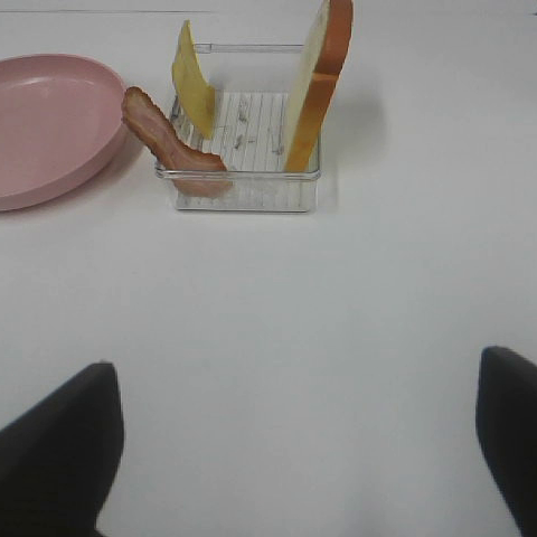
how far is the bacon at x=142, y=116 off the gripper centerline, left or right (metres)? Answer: Left 0.11 m
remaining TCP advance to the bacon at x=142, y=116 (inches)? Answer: 13 in
